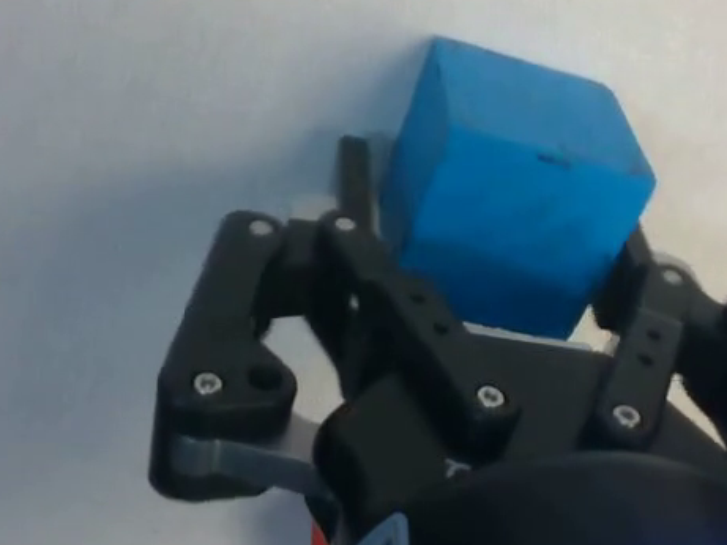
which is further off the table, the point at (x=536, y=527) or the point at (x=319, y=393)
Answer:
The point at (x=536, y=527).
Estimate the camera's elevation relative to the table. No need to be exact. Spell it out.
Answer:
Twenty-three centimetres.
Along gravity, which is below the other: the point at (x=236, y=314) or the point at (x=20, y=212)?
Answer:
The point at (x=20, y=212).
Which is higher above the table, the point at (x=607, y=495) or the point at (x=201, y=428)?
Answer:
The point at (x=607, y=495).
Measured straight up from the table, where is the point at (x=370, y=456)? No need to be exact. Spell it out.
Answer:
Fourteen centimetres.
